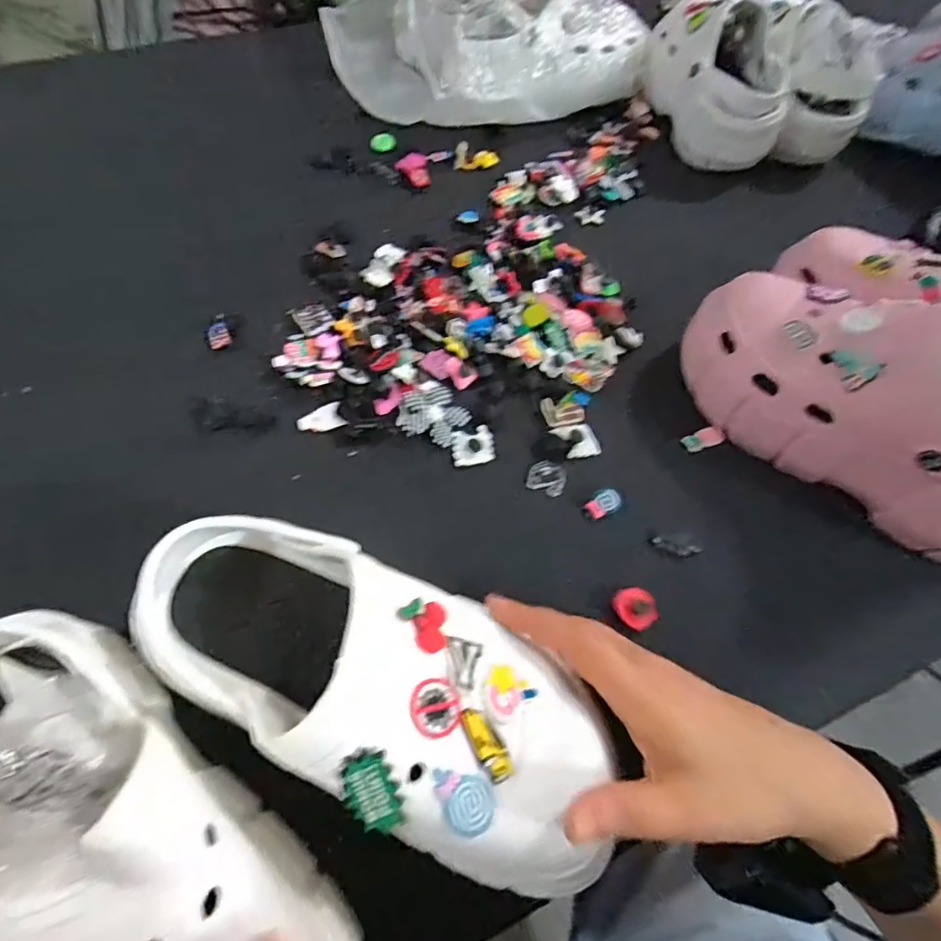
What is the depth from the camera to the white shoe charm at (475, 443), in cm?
41.0
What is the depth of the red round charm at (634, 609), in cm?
34.7
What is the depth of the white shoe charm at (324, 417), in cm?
41.8
